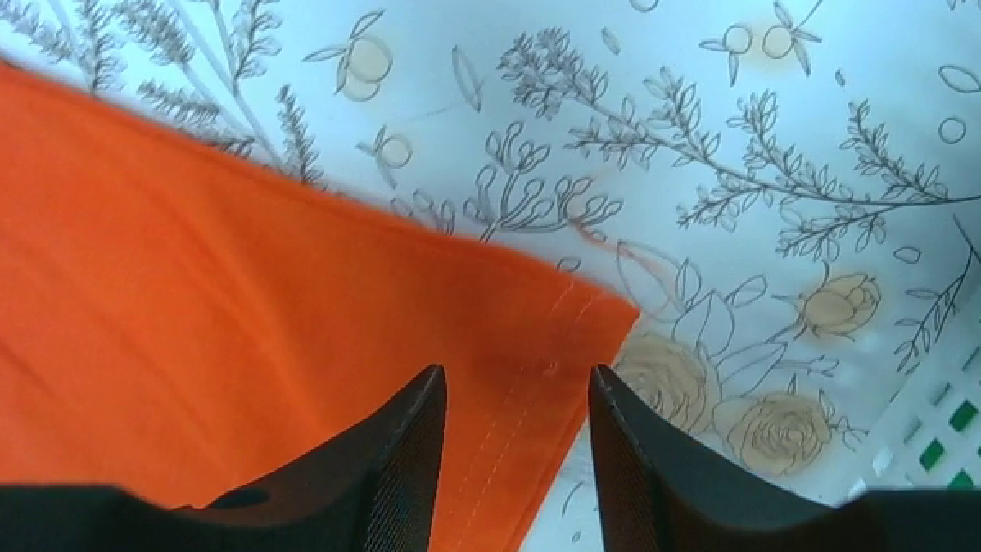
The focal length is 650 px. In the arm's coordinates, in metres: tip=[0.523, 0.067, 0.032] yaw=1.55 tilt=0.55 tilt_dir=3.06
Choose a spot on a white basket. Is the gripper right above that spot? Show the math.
White basket: at (963, 426)
Going straight down, the gripper lands at: (514, 349)
Offset right in the image ≈ 0.091 m
Offset up in the image ≈ -0.001 m
Image right, in the arm's axes = (cos(yaw), sin(yaw)) = (cos(1.55), sin(1.55)) = (0.021, 1.000)
Image up, in the arm's axes = (-sin(yaw), cos(yaw)) = (-1.000, 0.021)
Move = offset right × image right + offset up × image up = 0.091 × (0.021, 1.000) + (-0.001) × (-1.000, 0.021) = (0.003, 0.091) m
Target = tip + move = (0.523, 0.067) + (0.003, 0.091) = (0.526, 0.158) m
Distance to move = √(0.003² + 0.091²) = 0.091 m
Lined up (within 0.02 m)? 0.091 ≥ 0.02, so no
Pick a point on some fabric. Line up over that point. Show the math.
Fabric: at (205, 313)
Going straight down, the gripper lands at: (514, 349)
Offset right in the image ≈ -0.076 m
Offset up in the image ≈ 0.011 m
Image right, in the arm's axes = (cos(yaw), sin(yaw)) = (cos(1.55), sin(1.55)) = (0.021, 1.000)
Image up, in the arm's axes = (-sin(yaw), cos(yaw)) = (-1.000, 0.021)
Move = offset right × image right + offset up × image up = -0.076 × (0.021, 1.000) + 0.011 × (-1.000, 0.021) = (-0.013, -0.076) m
Target = tip + move = (0.523, 0.067) + (-0.013, -0.076) = (0.510, -0.009) m
Distance to move = √((-0.013)² + (-0.076)²) = 0.077 m
Lined up to begin with (within 0.02 m)? 0.077 ≥ 0.02, so no
